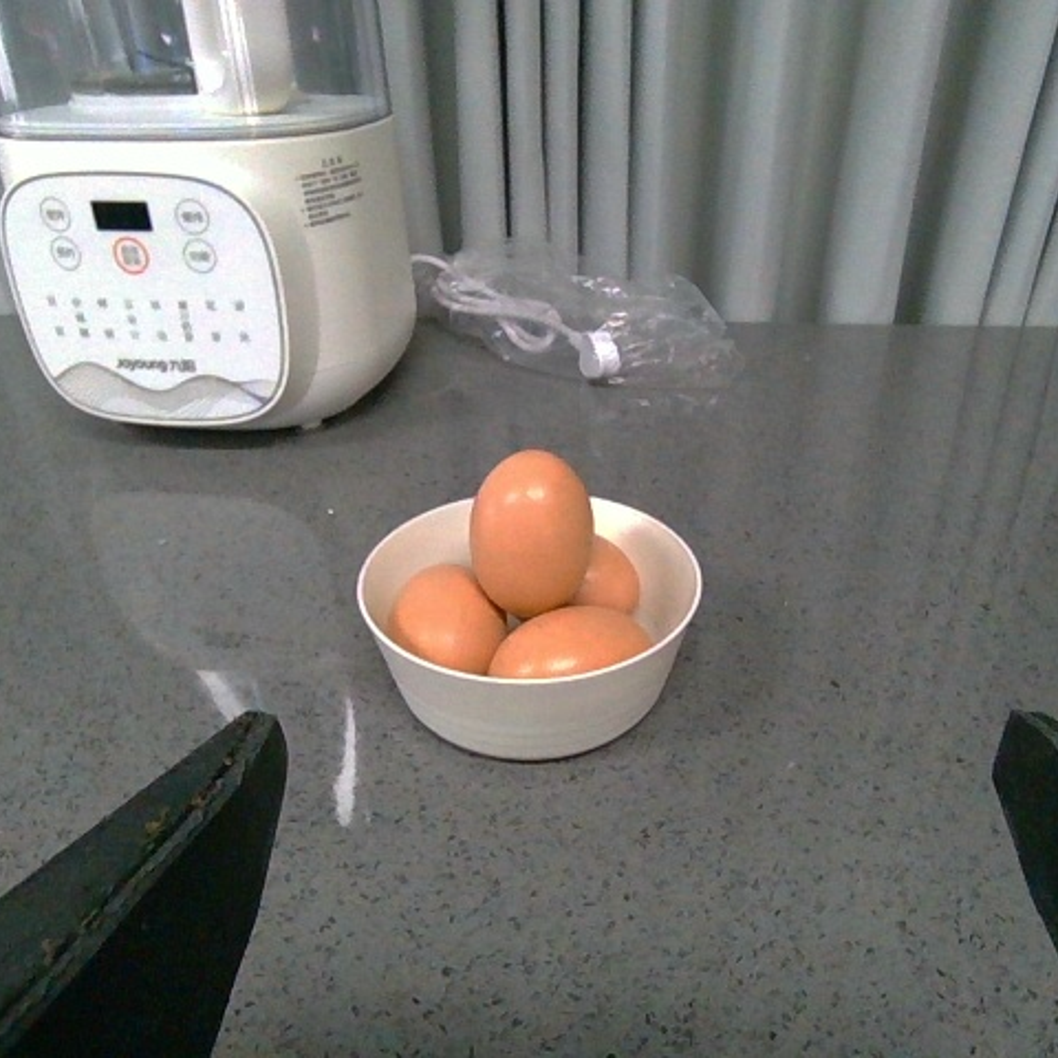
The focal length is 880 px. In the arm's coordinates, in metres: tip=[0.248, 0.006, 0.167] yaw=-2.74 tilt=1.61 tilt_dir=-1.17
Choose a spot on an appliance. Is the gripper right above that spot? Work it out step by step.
Appliance: pixel (201, 219)
Going straight down, the gripper lands: below the image
Error right in the image ≈ -0.181 m
Error up in the image ≈ 0.375 m
Image right, in the arm's axes = (cos(yaw), sin(yaw)) = (cos(-2.74), sin(-2.74)) = (-0.920, -0.391)
Image up, in the arm's axes = (-sin(yaw), cos(yaw)) = (0.391, -0.920)
Move = error right × image right + error up × image up = -0.181 × (-0.920, -0.391) + 0.375 × (0.391, -0.920) = (0.313, -0.274) m
Goal = tip + move = (0.248, 0.006) + (0.313, -0.274) = (0.561, -0.268) m
Length of the move = √(0.313² + (-0.274)²) = 0.416 m
Lined up (within 0.02 m)? 0.416 ≥ 0.02, so no
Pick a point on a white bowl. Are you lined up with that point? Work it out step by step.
White bowl: pixel (574, 715)
Going straight down, the gripper lands: below the image
Error right in the image ≈ -0.004 m
Error up in the image ≈ 0.139 m
Image right, in the arm's axes = (cos(yaw), sin(yaw)) = (cos(-2.74), sin(-2.74)) = (-0.920, -0.391)
Image up, in the arm's axes = (-sin(yaw), cos(yaw)) = (0.391, -0.920)
Move = error right × image right + error up × image up = -0.004 × (-0.920, -0.391) + 0.139 × (0.391, -0.920) = (0.058, -0.126) m
Goal = tip + move = (0.248, 0.006) + (0.058, -0.126) = (0.306, -0.120) m
Length of the move = √(0.058² + (-0.126)²) = 0.139 m
Lined up (within 0.02 m)? 0.139 ≥ 0.02, so no
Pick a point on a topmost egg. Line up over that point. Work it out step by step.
Topmost egg: pixel (534, 523)
Going straight down, the gripper lands: below the image
Error right in the image ≈ -0.016 m
Error up in the image ≈ 0.180 m
Image right, in the arm's axes = (cos(yaw), sin(yaw)) = (cos(-2.74), sin(-2.74)) = (-0.920, -0.391)
Image up, in the arm's axes = (-sin(yaw), cos(yaw)) = (0.391, -0.920)
Move = error right × image right + error up × image up = -0.016 × (-0.920, -0.391) + 0.180 × (0.391, -0.920) = (0.085, -0.159) m
Goal = tip + move = (0.248, 0.006) + (0.085, -0.159) = (0.333, -0.153) m
Length of the move = √(0.085² + (-0.159)²) = 0.180 m
Lined up already (within 0.02 m)? 0.180 ≥ 0.02, so no
